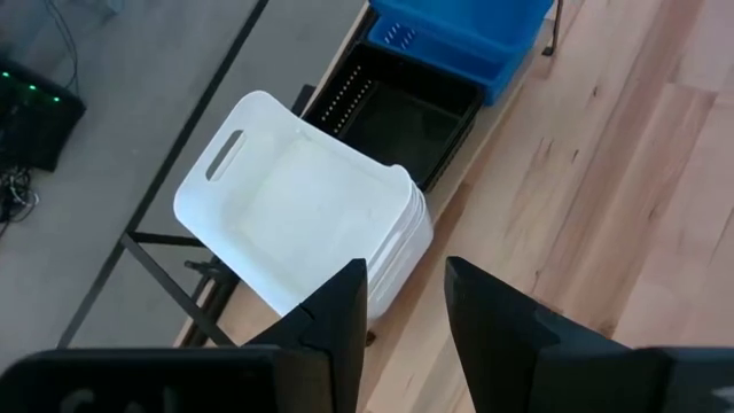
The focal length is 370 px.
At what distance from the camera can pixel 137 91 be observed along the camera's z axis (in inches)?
83.76

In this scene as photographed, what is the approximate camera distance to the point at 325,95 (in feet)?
1.333

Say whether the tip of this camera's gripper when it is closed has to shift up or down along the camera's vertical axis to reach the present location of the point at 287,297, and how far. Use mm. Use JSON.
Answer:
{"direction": "down", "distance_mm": 53}

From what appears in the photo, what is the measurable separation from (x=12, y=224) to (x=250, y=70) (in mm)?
1763

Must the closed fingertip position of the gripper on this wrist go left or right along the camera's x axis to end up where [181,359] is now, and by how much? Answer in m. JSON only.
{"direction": "left", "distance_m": 0.028}

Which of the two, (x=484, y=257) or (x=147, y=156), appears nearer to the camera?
(x=484, y=257)

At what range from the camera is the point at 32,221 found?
83.97 inches

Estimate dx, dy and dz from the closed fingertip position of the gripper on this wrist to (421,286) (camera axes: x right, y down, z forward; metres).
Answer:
(0.046, 0.065, 0.301)

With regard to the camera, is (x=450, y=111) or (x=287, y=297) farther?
(x=450, y=111)

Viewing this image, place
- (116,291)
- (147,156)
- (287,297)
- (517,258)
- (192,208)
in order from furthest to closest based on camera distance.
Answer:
(147,156)
(116,291)
(517,258)
(192,208)
(287,297)

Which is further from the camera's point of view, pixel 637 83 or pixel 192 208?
pixel 637 83

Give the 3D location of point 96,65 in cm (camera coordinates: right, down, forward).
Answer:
(-174.5, -91.9, 234.0)

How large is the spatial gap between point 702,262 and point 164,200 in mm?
1968

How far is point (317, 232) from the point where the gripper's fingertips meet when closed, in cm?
26.6

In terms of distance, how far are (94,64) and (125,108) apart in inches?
21.74

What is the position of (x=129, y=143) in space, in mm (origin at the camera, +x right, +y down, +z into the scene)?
(-1325, -363, 2018)

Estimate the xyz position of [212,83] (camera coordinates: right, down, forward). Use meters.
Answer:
(-0.817, -0.656, 1.909)

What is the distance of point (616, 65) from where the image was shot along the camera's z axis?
0.407 metres

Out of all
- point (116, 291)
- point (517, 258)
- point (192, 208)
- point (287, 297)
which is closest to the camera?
point (287, 297)

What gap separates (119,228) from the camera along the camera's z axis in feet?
6.095

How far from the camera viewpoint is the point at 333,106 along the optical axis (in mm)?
418

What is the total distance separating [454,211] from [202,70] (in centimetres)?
198.8

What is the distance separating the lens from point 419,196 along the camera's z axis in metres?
0.284

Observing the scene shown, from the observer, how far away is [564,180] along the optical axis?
0.392m

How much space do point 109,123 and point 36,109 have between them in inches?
14.93

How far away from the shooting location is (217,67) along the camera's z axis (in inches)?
76.15

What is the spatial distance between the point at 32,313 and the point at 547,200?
2.536m
